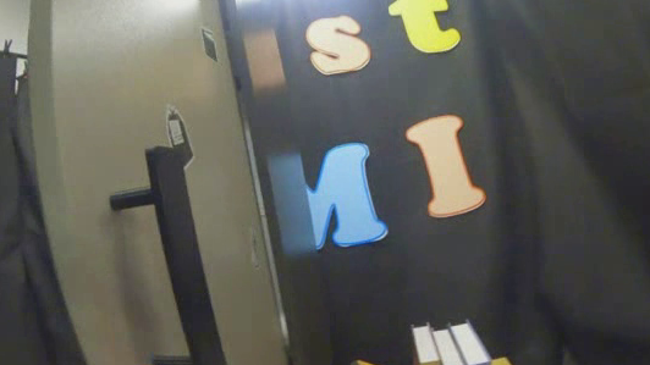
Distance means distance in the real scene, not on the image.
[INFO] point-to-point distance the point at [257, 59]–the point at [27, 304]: 1163 millimeters.
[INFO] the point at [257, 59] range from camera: 494 millimeters.
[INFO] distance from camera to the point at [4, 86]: 1084 millimeters.
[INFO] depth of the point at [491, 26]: 971 millimeters.
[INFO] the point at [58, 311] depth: 989 millimeters.
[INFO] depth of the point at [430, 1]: 1034 millimeters.
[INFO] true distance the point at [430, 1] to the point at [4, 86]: 1487 millimeters.
